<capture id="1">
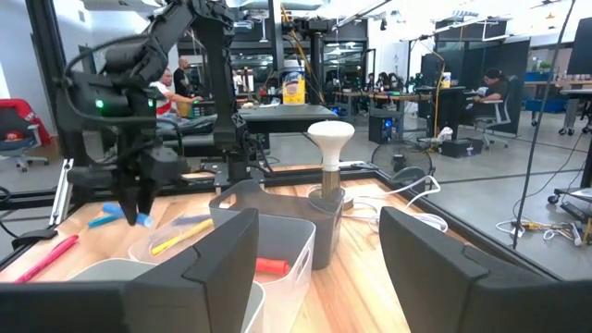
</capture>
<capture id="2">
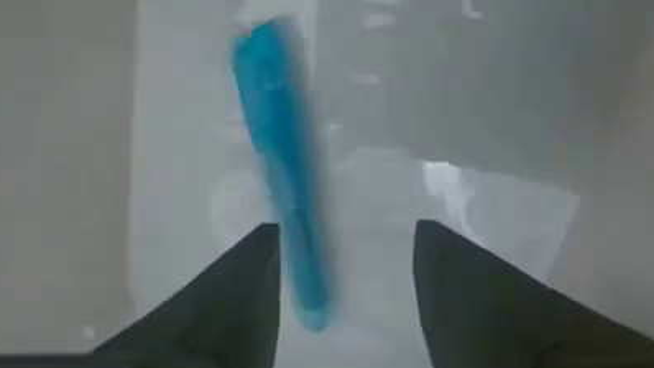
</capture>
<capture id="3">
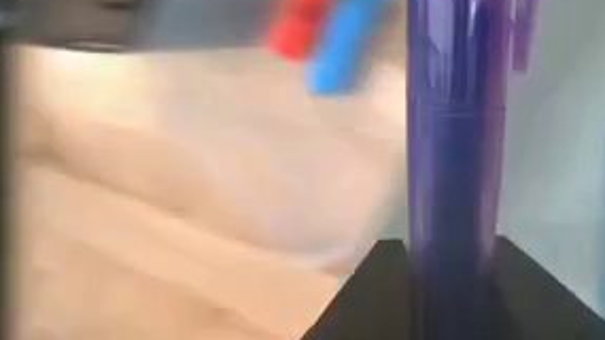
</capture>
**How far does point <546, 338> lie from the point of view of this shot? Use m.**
0.07 m.

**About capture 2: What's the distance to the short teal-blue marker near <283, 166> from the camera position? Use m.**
0.15 m.

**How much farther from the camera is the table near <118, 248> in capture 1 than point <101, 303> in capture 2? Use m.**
0.32 m.

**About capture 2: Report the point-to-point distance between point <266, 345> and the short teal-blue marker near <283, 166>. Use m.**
0.07 m.

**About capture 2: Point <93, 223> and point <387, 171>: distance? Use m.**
0.09 m.

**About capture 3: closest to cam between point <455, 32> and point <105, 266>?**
Point <455, 32>.

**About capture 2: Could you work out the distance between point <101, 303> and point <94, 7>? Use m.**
0.10 m.

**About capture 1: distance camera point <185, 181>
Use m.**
0.75 m.

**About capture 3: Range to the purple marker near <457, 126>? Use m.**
0.08 m.

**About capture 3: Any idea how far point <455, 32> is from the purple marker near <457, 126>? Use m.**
0.01 m.

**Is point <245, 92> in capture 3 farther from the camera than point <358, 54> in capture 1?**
No.

